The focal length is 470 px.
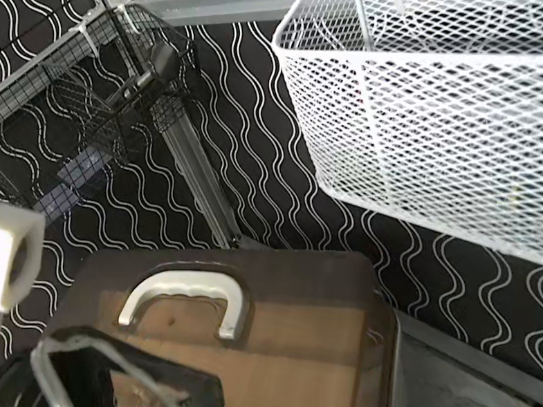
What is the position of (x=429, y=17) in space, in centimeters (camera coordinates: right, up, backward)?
(9.2, 10.7, -31.9)

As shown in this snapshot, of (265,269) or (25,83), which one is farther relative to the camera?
(25,83)

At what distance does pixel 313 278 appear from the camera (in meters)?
0.399

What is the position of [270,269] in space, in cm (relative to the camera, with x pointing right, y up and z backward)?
(-0.5, -5.4, -41.5)

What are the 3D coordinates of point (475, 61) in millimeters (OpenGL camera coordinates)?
(79, 55, -217)

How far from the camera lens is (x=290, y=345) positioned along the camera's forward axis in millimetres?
360

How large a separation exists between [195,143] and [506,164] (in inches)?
20.53

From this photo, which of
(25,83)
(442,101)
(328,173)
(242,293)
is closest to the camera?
(442,101)

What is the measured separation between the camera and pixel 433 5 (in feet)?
1.028

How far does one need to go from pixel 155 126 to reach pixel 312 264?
37.8 centimetres

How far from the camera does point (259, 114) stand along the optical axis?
0.585 metres

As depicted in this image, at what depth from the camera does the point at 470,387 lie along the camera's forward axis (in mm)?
529

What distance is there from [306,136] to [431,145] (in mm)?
77

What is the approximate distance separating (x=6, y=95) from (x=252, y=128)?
30.6cm

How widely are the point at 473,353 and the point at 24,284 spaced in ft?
1.721

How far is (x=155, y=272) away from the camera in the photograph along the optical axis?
0.461m

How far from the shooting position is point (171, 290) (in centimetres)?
43.6

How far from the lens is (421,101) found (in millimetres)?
242

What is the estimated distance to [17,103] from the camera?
19.70 inches

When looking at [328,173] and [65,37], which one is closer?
[328,173]

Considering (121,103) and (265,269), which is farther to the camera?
(121,103)

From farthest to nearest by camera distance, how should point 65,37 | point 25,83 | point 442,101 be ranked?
point 65,37 > point 25,83 > point 442,101

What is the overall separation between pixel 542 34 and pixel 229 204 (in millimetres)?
536
